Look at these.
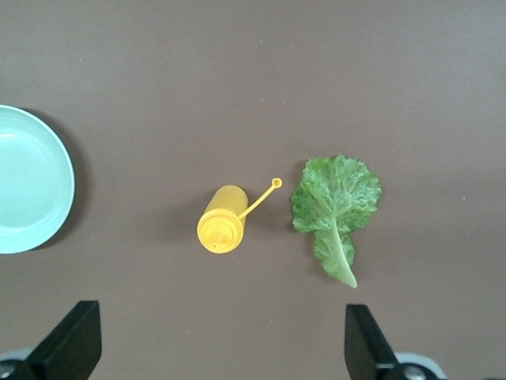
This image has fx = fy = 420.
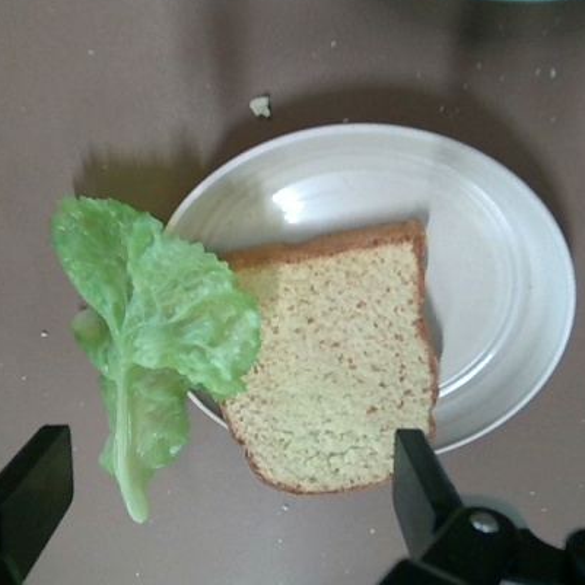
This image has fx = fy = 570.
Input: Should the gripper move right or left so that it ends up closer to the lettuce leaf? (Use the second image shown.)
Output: Left
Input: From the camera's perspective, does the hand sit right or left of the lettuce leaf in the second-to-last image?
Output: Left
